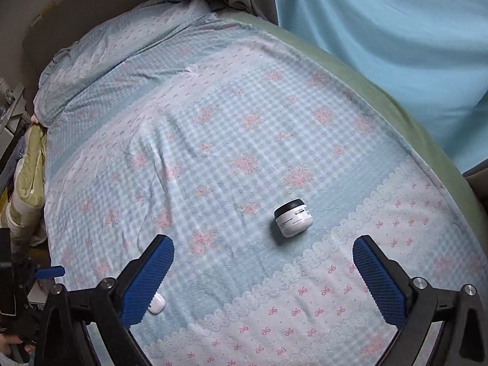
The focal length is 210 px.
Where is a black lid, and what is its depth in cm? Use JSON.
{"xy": [295, 203], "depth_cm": 31.6}
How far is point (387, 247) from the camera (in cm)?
31.1
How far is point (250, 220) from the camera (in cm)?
36.0
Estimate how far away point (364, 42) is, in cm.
58.0
